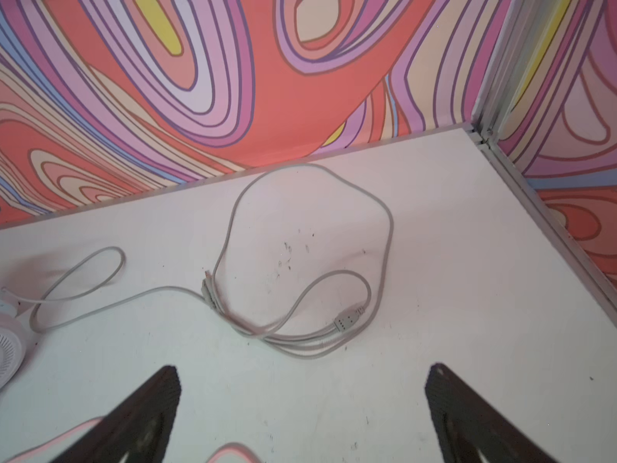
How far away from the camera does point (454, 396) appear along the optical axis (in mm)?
82

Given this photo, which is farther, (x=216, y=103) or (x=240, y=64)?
(x=216, y=103)

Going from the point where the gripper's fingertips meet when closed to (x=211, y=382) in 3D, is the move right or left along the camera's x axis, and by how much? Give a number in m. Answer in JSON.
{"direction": "left", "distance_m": 0.100}

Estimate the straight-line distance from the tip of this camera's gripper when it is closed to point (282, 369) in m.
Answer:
0.20

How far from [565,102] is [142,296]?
23.13 inches

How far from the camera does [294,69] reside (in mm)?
374

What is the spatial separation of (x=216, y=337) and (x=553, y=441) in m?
0.32

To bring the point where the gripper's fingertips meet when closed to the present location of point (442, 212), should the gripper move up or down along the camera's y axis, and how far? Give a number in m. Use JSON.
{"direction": "up", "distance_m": 0.073}

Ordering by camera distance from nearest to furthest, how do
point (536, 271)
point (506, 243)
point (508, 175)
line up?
1. point (536, 271)
2. point (506, 243)
3. point (508, 175)

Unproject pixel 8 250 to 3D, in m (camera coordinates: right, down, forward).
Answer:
(-0.537, 0.031, 0.449)

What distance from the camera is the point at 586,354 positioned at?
238 millimetres

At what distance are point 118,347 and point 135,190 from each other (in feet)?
0.98

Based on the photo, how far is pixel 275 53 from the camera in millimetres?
357

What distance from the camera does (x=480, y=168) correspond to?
374mm

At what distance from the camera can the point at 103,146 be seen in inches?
16.93

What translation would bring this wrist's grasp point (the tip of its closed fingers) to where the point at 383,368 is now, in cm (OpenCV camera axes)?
(7.7, 7.6, 16.2)

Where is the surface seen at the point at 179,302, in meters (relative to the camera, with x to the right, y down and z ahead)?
(-0.167, 0.086, 0.333)

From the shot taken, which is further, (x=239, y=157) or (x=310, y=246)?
(x=239, y=157)

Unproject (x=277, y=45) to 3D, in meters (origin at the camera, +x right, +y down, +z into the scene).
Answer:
(-0.043, -0.237, 0.352)

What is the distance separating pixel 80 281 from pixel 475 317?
523mm

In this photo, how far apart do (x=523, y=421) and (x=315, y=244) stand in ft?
0.82

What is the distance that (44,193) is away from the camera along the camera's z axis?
48.4 cm

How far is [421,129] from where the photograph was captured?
0.47m

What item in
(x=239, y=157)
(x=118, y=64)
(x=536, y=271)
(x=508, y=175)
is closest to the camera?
(x=536, y=271)

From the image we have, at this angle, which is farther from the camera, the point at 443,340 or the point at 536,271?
the point at 536,271

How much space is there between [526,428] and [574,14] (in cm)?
40.4

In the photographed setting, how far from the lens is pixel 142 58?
0.35 meters
